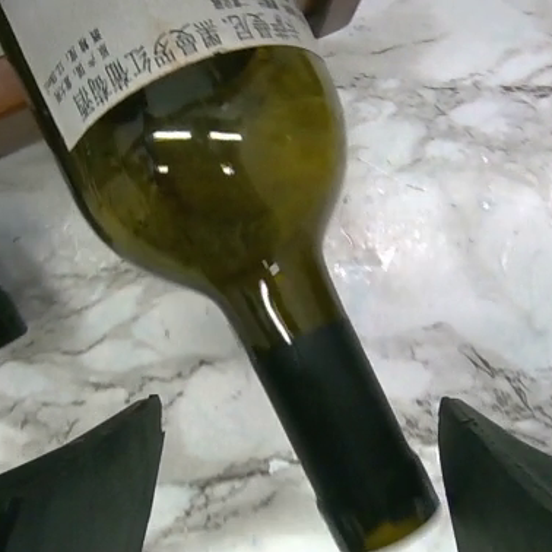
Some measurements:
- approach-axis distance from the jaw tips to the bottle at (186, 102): 3.5 centimetres.
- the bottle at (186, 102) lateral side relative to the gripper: Left.
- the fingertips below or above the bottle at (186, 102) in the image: Below.
